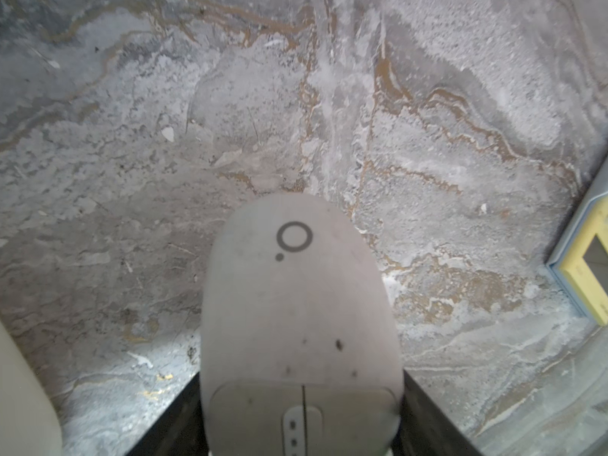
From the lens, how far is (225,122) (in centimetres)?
12.0

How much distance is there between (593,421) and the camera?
0.798 feet

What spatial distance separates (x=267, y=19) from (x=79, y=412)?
0.188 m

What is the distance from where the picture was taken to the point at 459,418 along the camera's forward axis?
0.613 ft

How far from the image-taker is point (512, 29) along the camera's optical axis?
0.571ft

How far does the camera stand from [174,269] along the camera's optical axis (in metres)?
0.117

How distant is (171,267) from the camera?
11.7 cm

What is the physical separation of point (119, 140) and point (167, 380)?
104 mm

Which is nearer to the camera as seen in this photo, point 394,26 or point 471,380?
point 394,26

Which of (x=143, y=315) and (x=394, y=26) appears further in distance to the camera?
(x=394, y=26)

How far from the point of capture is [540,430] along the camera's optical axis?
0.219 m

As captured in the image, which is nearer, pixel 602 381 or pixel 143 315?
pixel 143 315

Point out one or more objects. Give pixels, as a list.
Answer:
- held mouse (297, 307)

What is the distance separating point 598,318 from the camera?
21.0cm

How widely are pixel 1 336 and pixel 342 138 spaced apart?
0.169 meters

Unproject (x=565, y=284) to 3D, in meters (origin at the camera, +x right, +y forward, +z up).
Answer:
(0.208, 0.205, -0.042)

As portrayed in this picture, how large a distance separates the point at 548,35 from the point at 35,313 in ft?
1.097

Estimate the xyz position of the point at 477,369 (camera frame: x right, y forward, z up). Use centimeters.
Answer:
(12.8, 19.0, -9.8)
